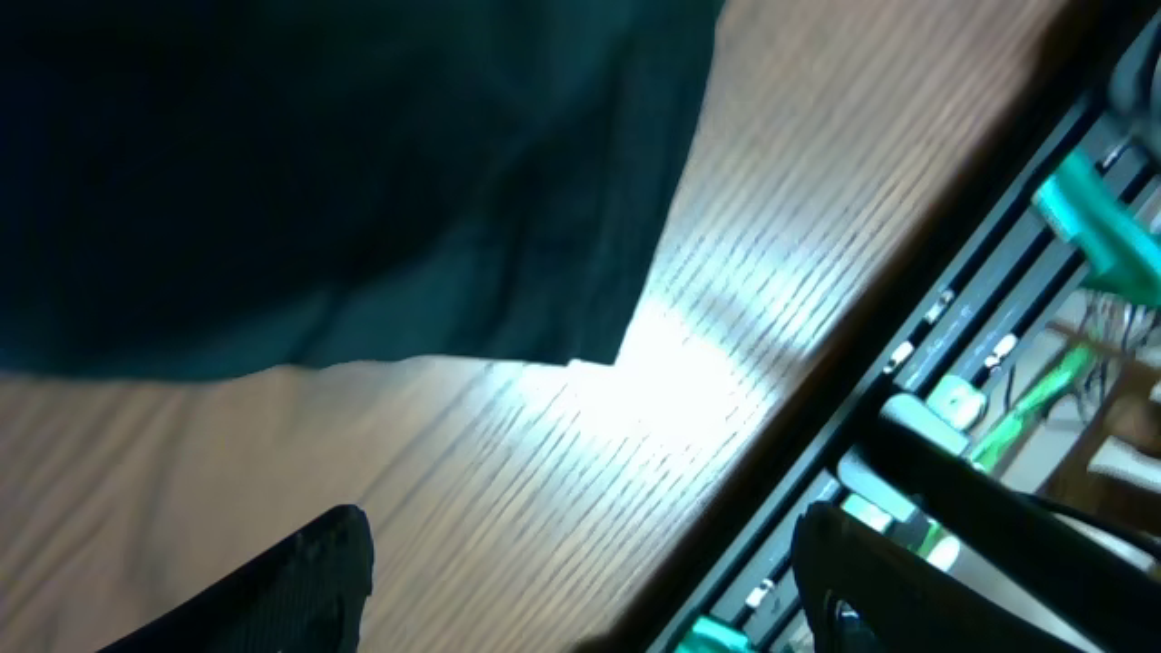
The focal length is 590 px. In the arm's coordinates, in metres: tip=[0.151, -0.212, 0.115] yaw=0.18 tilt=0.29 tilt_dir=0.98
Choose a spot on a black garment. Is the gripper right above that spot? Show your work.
Black garment: at (323, 182)
Where the gripper would land: (515, 337)
Error right in the picture ≈ -0.059 m
Error up in the picture ≈ 0.053 m
Picture right, in the arm's axes = (cos(yaw), sin(yaw)) = (cos(0.18), sin(0.18)) = (0.984, 0.179)
Picture up, in the arm's axes = (-sin(yaw), cos(yaw)) = (-0.179, 0.984)
Move = error right × picture right + error up × picture up = -0.059 × (0.984, 0.179) + 0.053 × (-0.179, 0.984) = (-0.068, 0.042) m
Goal = tip + move = (0.151, -0.212) + (-0.068, 0.042) = (0.083, -0.170) m
Distance to move = √((-0.068)² + 0.042²) = 0.080 m
Lined up (within 0.02 m)? 0.080 ≥ 0.02, so no
